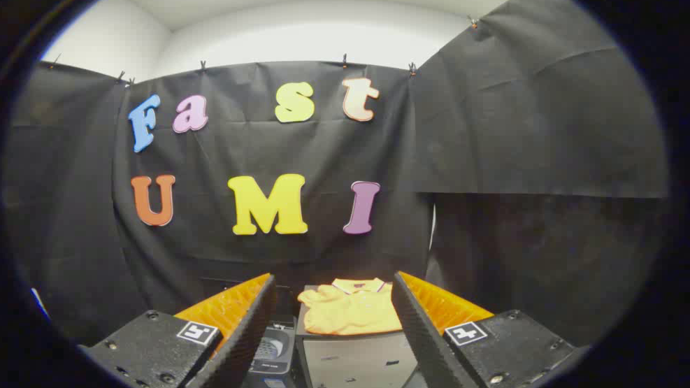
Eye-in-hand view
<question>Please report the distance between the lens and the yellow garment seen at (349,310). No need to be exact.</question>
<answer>Roughly 55 cm.</answer>
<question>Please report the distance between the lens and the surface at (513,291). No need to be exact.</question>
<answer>Roughly 52 cm.</answer>
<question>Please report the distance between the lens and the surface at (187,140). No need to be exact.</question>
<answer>Roughly 89 cm.</answer>
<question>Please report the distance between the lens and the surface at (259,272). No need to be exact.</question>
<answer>Roughly 101 cm.</answer>
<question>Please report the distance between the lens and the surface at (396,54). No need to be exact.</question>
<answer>Roughly 105 cm.</answer>
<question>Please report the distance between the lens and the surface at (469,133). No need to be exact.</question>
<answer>Roughly 68 cm.</answer>
